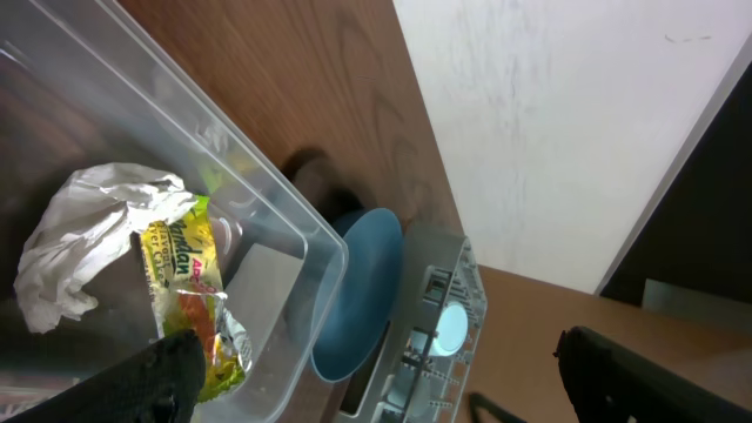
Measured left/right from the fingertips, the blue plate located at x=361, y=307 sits 0.023 m to the left.
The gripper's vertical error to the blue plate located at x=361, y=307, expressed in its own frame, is 0.267 m down.
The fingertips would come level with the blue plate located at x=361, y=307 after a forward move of 0.333 m.
